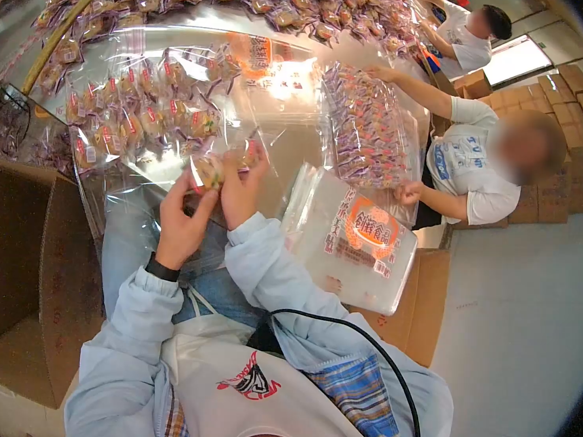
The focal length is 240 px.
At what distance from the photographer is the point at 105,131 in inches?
10.89

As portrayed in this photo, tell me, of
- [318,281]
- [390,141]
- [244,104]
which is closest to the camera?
[244,104]

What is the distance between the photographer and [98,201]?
0.950 feet

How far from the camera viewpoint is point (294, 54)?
51.7cm

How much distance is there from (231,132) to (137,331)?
1.297 ft

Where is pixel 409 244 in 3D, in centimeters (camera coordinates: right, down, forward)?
(34.5, 7.6, 64.4)

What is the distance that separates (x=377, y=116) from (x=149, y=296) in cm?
63.1

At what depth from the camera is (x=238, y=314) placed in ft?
1.542

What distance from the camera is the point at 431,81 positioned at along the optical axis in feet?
3.191

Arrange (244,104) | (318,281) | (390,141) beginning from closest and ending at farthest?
(244,104), (318,281), (390,141)

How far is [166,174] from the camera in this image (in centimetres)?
39.4

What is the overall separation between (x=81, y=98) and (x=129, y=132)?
0.391 ft

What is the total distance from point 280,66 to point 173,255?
0.490m

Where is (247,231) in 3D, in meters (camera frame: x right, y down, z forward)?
(-0.062, 0.018, 0.343)

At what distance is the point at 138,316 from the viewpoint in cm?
26.9

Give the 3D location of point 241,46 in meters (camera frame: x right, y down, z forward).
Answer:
(-0.100, -0.398, 0.449)

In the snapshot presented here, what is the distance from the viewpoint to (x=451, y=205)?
2.177ft

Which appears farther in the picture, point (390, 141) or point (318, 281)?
point (390, 141)

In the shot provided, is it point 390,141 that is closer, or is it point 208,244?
point 208,244

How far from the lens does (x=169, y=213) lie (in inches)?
12.28

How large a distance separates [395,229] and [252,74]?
1.697 ft

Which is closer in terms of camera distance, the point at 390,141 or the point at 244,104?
the point at 244,104

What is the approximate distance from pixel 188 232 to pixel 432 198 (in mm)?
672
